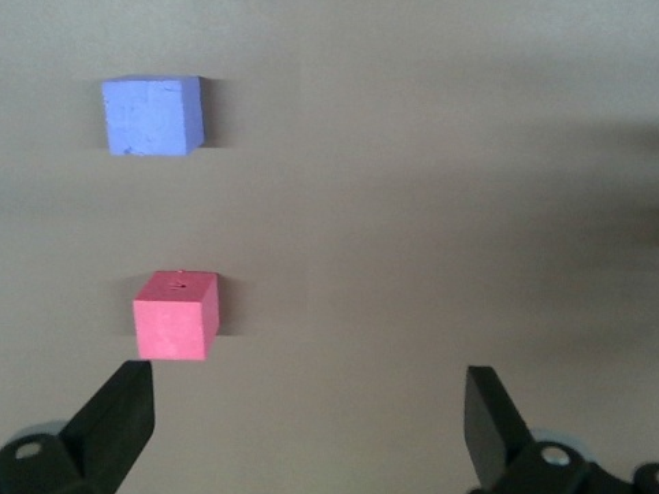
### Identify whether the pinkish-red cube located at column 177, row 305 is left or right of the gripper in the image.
For the pinkish-red cube located at column 177, row 305, it's left.

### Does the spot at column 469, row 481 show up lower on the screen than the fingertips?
Yes.

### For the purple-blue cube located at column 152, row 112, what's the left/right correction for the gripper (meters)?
Looks like 0.139 metres left.

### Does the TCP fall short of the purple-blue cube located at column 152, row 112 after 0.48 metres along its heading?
no

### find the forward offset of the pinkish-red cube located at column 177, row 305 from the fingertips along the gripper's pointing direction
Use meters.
Something like 0.293 metres.

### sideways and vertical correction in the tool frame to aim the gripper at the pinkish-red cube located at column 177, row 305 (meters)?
It's 0.135 metres left and 0.061 metres down.

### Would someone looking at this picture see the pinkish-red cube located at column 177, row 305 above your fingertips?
Yes.

